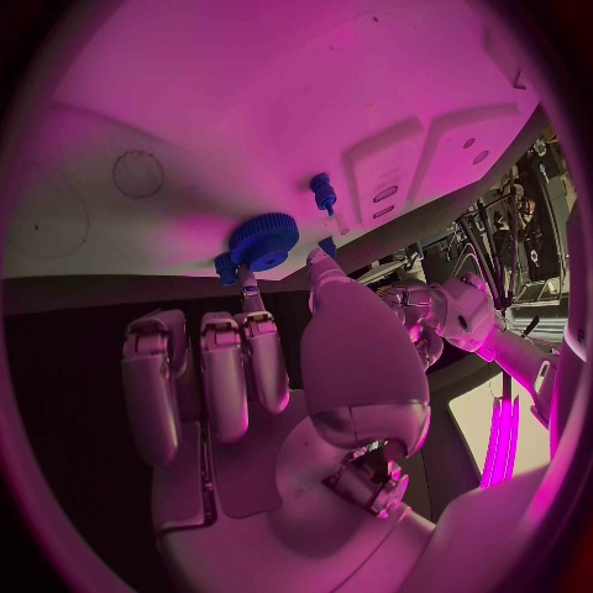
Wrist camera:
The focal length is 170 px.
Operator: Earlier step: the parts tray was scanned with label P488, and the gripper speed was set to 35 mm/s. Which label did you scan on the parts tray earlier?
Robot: The parts tray's label was P488.
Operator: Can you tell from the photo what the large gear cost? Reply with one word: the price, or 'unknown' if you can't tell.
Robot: Unknown
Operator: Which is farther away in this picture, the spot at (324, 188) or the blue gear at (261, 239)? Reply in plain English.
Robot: The blue gear, it's more distant.
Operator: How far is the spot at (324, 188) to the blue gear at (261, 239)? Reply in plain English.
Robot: My estimate is 53 millimetres.
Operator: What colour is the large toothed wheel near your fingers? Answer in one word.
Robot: Blue
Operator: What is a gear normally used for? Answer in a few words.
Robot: Transmitting rotation between machine parts
